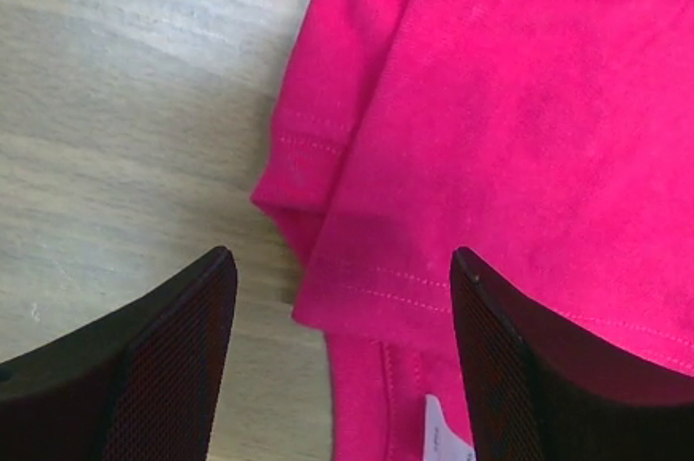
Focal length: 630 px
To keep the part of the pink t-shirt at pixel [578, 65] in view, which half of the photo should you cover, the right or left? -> Left.
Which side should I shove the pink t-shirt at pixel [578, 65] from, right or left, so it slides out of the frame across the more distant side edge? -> Right.
